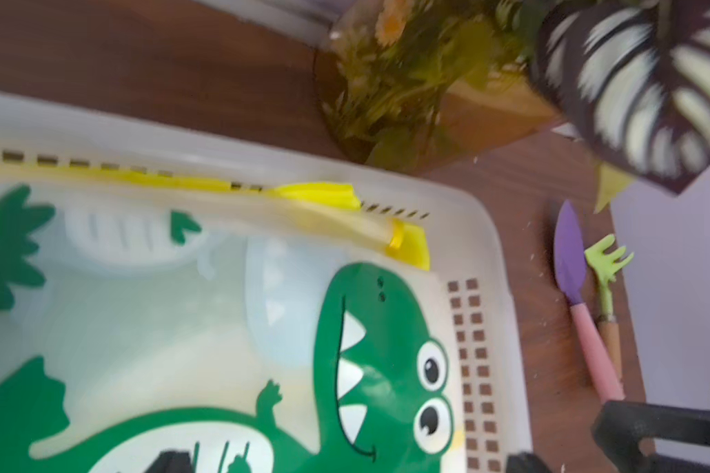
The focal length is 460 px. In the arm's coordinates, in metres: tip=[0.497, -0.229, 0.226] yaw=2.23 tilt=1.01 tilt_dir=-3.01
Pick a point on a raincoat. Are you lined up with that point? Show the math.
Raincoat: at (133, 325)
Where the gripper would land if it went straight down: (192, 423)
Gap right in the picture ≈ -0.024 m
Gap up in the picture ≈ 0.029 m
Picture right, in the arm's axes = (cos(yaw), sin(yaw)) = (cos(2.23), sin(2.23)) = (-0.612, 0.790)
Picture up, in the arm's axes = (-sin(yaw), cos(yaw)) = (-0.790, -0.612)
Move = gap right × picture right + gap up × picture up = -0.024 × (-0.612, 0.790) + 0.029 × (-0.790, -0.612) = (-0.008, -0.037) m
New position = tip + move = (0.497, -0.229) + (-0.008, -0.037) = (0.489, -0.266) m
Distance to move = √((-0.008)² + (-0.037)²) = 0.038 m
Lined up (within 0.02 m)? 0.038 ≥ 0.02, so no
